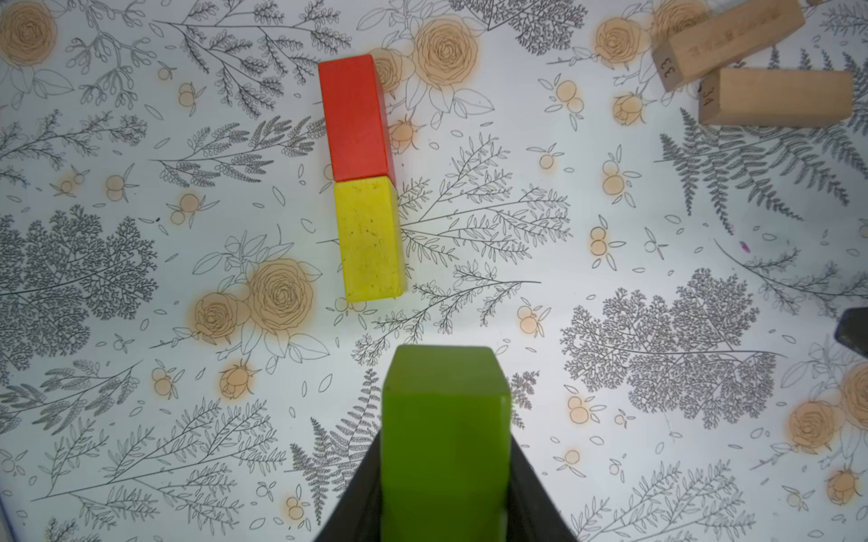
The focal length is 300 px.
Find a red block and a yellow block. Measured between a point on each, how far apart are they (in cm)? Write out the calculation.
Red block: at (360, 145), depth ≈ 15.9 cm
Yellow block: at (366, 198), depth ≈ 15.8 cm
Difference across the image ≈ 2.6 cm
Depth difference = 15.9 - 15.8 = 0.1 cm
Straight-line distance = sqrt(difference across the image^2 + depth difference^2) = sqrt(2.6^2 + 0.1^2) = 2.6 cm
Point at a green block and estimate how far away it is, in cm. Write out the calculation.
Location: (444, 446)
Edge pixels: (381, 443), (510, 443)
Apparent size = 510 - 381 = 129 px
Actual size ≈ 2.9 cm
Depth = focal length * actual size / apparent size = 300 * 2.9 / 129 = 6.7 cm
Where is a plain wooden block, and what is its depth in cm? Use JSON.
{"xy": [746, 96], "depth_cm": 17.2}
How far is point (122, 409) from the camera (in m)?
0.19
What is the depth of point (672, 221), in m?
0.19
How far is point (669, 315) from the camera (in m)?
0.19
